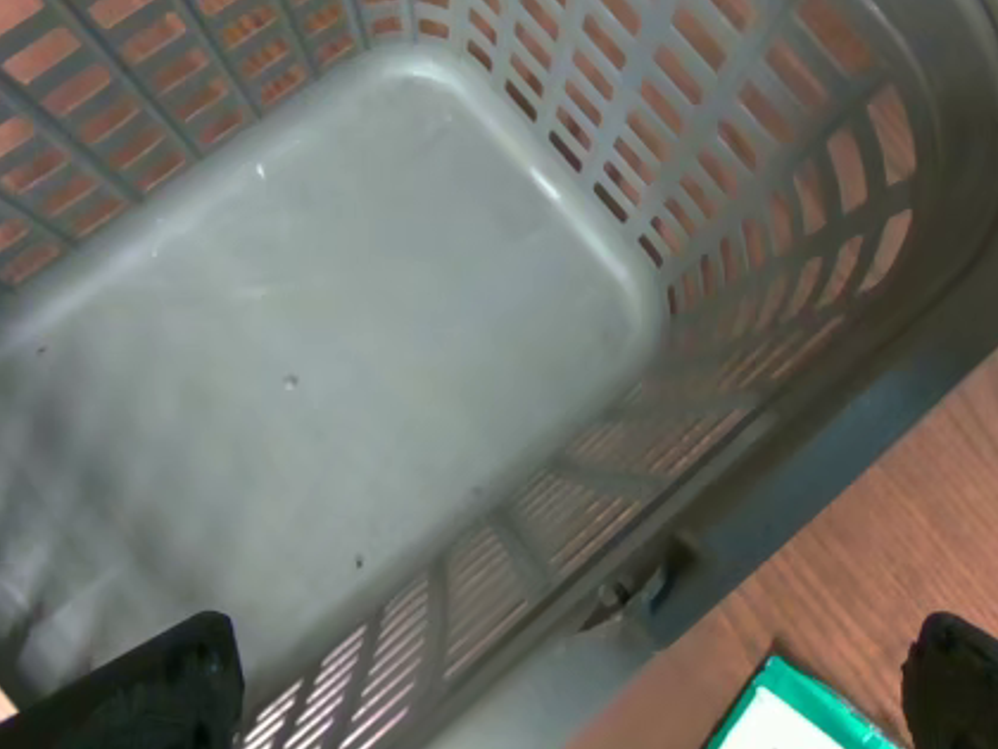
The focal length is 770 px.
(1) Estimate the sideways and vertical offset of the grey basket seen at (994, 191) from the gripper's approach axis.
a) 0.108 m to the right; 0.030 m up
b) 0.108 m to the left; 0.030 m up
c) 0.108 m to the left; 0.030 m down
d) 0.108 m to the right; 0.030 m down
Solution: a)
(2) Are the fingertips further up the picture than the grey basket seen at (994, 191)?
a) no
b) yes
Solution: a)
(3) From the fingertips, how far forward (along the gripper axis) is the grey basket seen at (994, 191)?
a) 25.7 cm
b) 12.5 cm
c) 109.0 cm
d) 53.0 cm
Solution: b)
